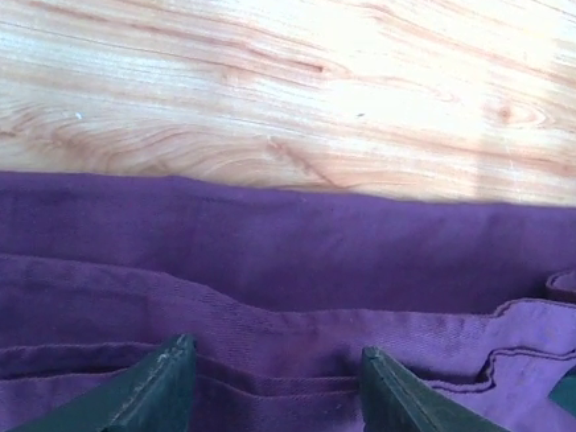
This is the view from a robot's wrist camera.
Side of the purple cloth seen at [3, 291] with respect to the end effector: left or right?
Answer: left
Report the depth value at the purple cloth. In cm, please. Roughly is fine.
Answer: 15
